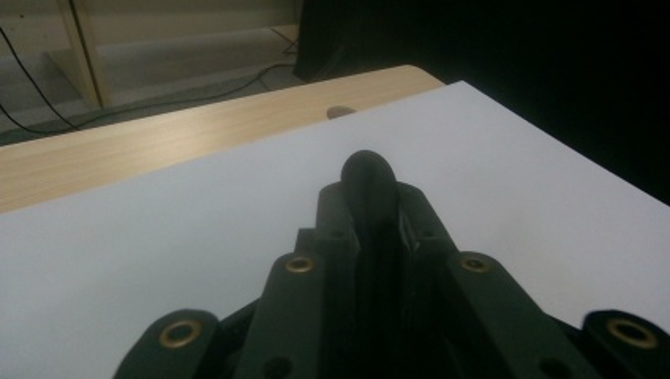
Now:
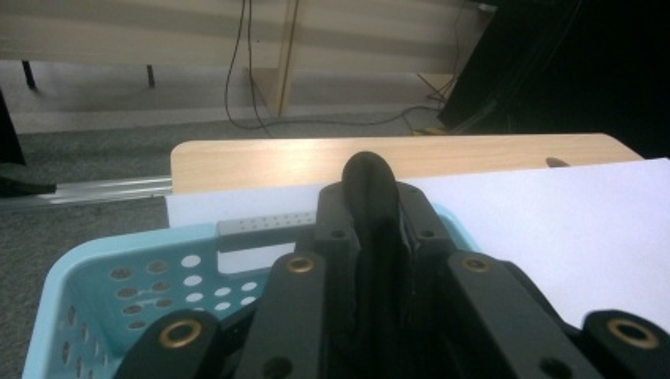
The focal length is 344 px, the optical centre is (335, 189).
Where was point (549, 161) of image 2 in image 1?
[331, 112]
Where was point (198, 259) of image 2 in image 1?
out of view
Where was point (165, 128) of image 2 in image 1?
out of view
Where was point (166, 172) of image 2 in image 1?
out of view
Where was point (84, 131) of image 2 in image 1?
out of view
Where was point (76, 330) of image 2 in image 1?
out of view
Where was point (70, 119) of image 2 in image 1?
out of view
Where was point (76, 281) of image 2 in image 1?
out of view
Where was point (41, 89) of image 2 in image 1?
out of view
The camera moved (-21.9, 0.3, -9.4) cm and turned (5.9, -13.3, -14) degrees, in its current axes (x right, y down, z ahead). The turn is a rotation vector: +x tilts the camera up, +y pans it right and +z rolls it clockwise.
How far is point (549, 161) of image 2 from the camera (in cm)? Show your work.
In image 1: (331, 112)
Lens distortion: small
With the camera's turn undone = (331, 112) rotated by (-5.9, 13.3, 14) degrees = (426, 158)
Parallax in x = 426 - 549 = -123 px
Pixels from centre = 426 - 335 = 91 px
Depth = (focal length * move right - pixels from centre * move ahead) / parallax = (344 * (-21.9) - 91 * (-9.4)) / (-123) = (-7533.6 - (-855.4)) / (-123) = -6678.2 / (-123) = 54.3 cm
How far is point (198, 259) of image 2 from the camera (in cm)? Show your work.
In image 1: out of view, so can't triangulate
Depth ~ 17.3 cm
